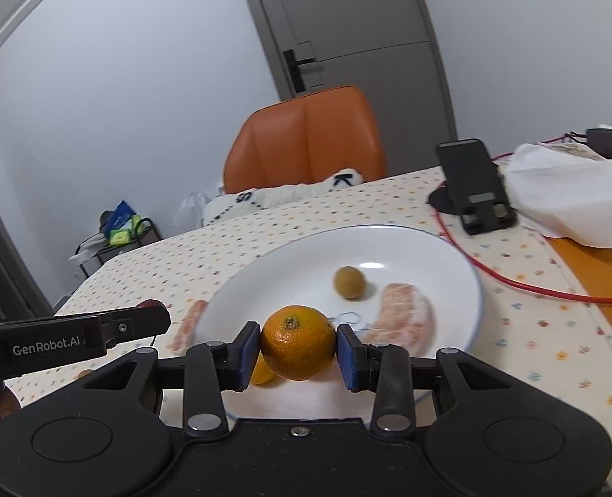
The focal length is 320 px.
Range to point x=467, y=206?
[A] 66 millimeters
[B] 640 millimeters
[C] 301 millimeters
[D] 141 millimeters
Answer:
C
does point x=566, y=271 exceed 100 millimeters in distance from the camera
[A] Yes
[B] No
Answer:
A
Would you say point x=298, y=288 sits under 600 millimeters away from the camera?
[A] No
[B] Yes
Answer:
B
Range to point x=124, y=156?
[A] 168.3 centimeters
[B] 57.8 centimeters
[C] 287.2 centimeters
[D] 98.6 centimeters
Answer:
A
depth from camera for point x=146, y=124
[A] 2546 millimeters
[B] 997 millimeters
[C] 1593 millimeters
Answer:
C
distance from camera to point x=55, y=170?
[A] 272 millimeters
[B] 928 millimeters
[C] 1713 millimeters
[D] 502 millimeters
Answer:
C
